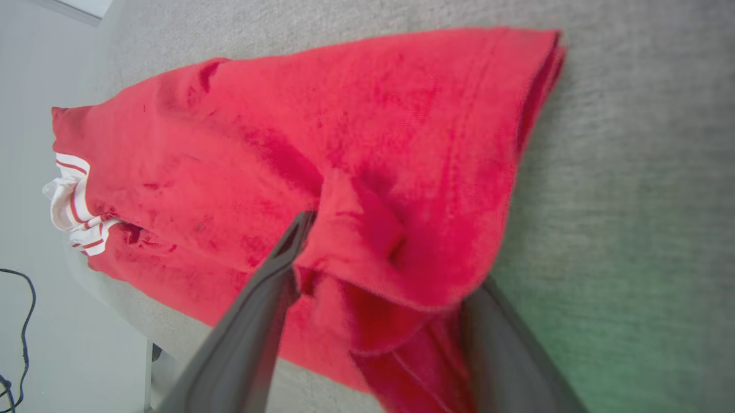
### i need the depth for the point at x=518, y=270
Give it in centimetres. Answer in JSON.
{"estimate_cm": 7.7}

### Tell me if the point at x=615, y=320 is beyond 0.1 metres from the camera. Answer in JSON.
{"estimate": false}

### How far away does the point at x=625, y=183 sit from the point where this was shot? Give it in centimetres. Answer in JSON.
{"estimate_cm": 6.2}

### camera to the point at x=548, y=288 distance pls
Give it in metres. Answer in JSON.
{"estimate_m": 0.073}

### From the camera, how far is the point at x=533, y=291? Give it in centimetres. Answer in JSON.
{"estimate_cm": 7.5}

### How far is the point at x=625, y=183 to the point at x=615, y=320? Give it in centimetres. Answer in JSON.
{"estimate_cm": 3.3}

